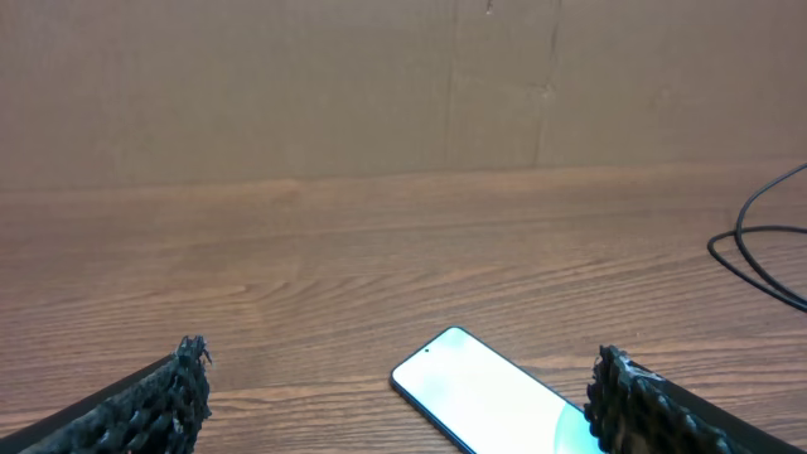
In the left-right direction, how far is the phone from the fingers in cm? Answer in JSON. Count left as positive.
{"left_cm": -6.1}
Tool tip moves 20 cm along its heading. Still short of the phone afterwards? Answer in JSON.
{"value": false}
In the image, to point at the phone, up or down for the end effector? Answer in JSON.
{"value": "down"}
